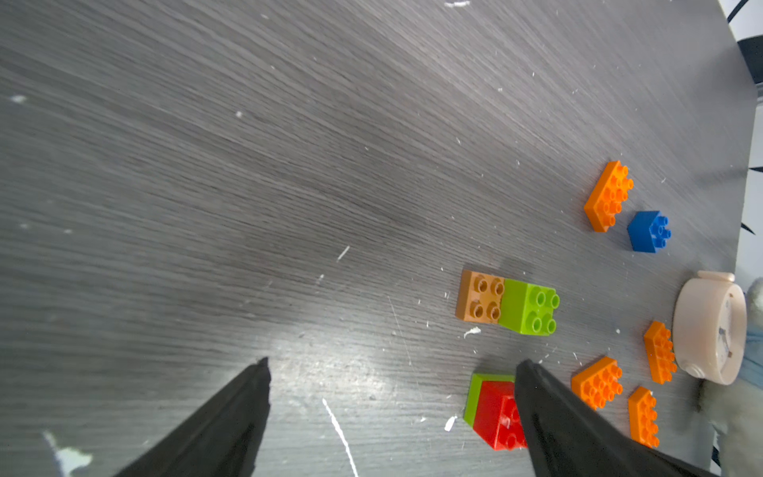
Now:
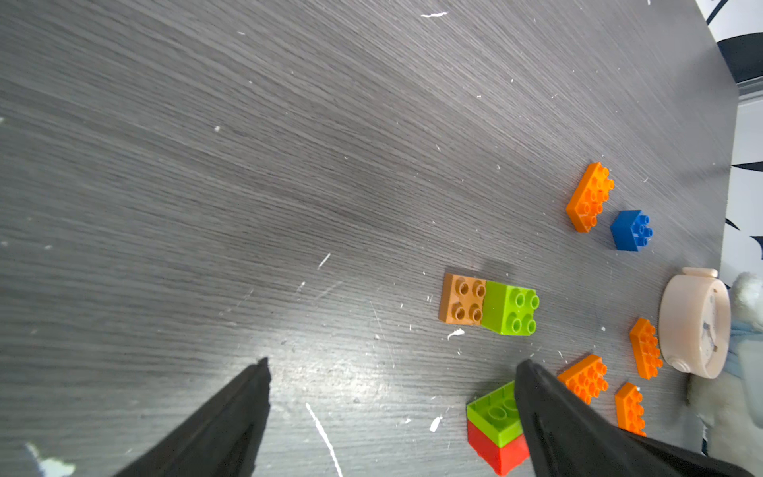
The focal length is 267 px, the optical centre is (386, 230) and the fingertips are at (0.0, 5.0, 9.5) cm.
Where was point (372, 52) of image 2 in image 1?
[395, 41]
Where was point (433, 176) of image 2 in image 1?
[453, 170]
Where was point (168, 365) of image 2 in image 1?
[186, 356]
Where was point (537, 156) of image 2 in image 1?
[556, 153]
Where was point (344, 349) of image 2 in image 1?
[361, 345]
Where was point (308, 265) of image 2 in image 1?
[328, 257]
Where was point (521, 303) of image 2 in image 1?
[541, 302]
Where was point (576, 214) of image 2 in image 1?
[595, 213]
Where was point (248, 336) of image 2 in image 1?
[267, 328]
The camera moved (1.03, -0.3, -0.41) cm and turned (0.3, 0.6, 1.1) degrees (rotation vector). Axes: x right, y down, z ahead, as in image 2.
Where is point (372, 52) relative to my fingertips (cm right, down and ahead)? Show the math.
Match in image 1: (395, 41)
Lens distortion: small
Without the rotation = (395, 41) rotated by (-0.3, -0.6, -1.1) degrees = (389, 43)
Shift in x = 389 − 372 = 17 px
Pixels from centre = 389 − 386 = 3 px
Depth = (focal length × move right − pixels from centre × move ahead) / shift = (267 × 1.03 − 3 × (-0.41)) / 17 = (275.01 − (-1.23)) / 17 = 276.24 / 17 = 16.2 cm
Right of the camera ≈ -0.9 cm
Down from the camera ≈ -10.1 cm
From the fingertips = (right, down, depth) − fingertips = (-0.9, -10.1, 16.2) − (0.0, 5.0, 9.5) = (-0.9, -15.1, 6.7) cm
Is that point where the fingertips would close? no
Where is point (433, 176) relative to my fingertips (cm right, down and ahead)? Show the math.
Match in image 1: (453, 170)
Lens distortion: small
Without the rotation = (453, 170) rotated by (-0.3, -0.6, -1.1) degrees = (449, 170)
Shift in x = 449 − 433 = 16 px
Pixels from centre = 449 − 386 = 63 px
Depth = (focal length × move right − pixels from centre × move ahead) / shift = (267 × 1.03 − 63 × (-0.41)) / 16 = (275.01 − (-25.83)) / 16 = 300.84 / 16 = 18.8 cm
Right of the camera ≈ 3.3 cm
Down from the camera ≈ -3.6 cm
From the fingertips = (right, down, depth) − fingertips = (3.3, -3.6, 18.8) − (0.0, 5.0, 9.5) = (3.3, -8.6, 9.3) cm
Is that point where the fingertips would close? no
